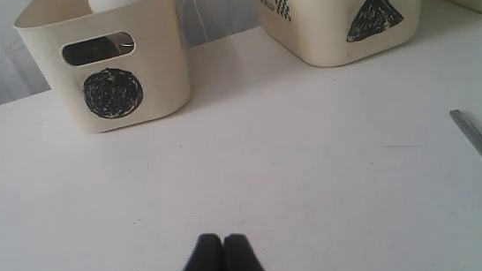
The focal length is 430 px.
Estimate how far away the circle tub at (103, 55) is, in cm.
46.9
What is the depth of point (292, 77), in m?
0.545
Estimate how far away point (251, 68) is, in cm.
59.7
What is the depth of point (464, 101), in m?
0.418
